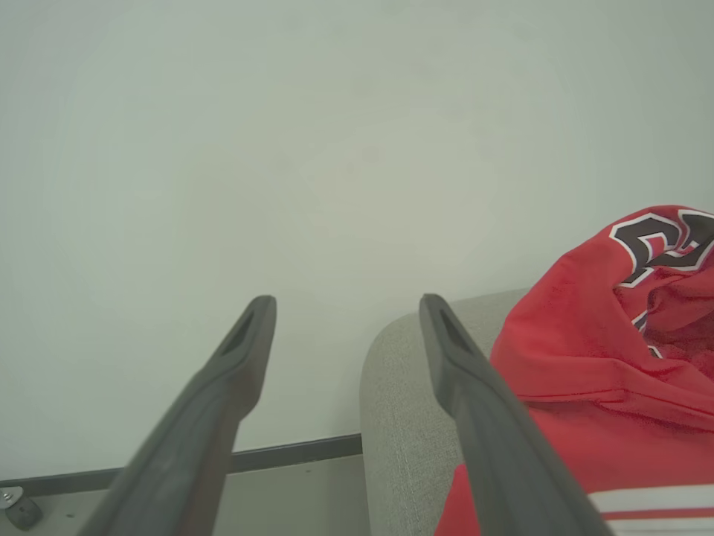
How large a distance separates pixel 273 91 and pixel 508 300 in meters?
0.383

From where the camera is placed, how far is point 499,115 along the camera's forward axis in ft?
1.481

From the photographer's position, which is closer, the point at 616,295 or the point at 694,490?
the point at 694,490

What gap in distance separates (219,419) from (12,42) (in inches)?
22.42

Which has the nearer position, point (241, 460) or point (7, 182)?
point (7, 182)

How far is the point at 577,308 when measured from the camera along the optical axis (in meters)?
0.214

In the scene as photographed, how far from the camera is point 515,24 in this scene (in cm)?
41.4

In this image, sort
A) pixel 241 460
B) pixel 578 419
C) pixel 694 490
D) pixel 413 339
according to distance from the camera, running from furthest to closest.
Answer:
pixel 241 460 → pixel 413 339 → pixel 578 419 → pixel 694 490

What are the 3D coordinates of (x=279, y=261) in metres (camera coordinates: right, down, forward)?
(-0.111, -0.008, 0.518)

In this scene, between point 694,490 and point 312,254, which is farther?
point 312,254

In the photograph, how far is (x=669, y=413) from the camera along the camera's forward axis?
15.8 cm

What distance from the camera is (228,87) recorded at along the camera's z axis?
435mm

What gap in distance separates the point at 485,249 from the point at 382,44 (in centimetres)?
28.6

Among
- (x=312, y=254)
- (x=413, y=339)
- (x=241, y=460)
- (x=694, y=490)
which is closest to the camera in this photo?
(x=694, y=490)

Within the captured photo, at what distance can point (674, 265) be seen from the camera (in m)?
0.202

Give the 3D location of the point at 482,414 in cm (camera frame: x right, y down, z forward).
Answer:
(2.6, 3.0, 7.2)

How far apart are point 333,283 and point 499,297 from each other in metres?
0.232

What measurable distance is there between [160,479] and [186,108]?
47.5 centimetres

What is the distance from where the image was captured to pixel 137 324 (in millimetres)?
550

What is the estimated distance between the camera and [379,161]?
1.543 ft

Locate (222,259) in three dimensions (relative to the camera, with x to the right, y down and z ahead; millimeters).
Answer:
(-190, -12, 515)

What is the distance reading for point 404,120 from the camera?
452mm

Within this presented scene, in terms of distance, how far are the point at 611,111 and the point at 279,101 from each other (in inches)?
15.84
